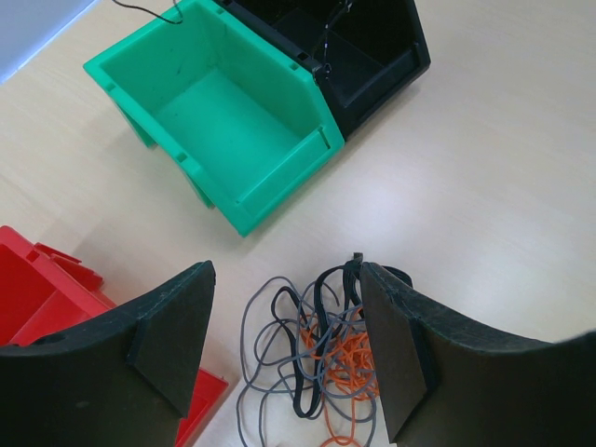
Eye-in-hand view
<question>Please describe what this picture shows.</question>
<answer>The picture shows a robotic gripper above a pale surface holding a tangle of grey, black and orange cords, with green, black and red plastic bins nearby.</answer>
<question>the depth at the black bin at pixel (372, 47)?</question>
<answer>14.5 inches</answer>
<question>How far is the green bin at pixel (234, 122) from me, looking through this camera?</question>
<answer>14.0 inches</answer>
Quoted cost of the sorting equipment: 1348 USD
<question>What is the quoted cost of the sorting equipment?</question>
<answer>1348 USD</answer>
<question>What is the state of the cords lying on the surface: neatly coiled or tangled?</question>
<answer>The cords are tangled together in a loose heap.</answer>
